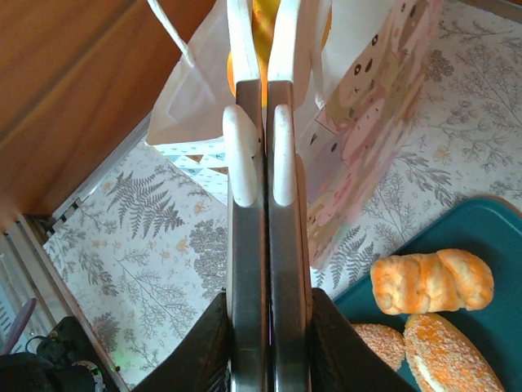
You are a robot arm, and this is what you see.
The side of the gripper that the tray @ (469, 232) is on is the right.
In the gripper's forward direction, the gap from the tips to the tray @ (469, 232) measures 22.5 cm.
